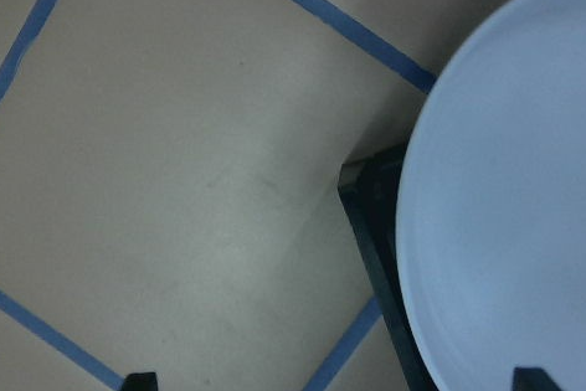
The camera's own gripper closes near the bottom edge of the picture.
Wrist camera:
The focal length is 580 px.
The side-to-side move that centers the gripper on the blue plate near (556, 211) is 0.117 metres right.
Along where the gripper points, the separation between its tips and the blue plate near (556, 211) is 0.122 metres.
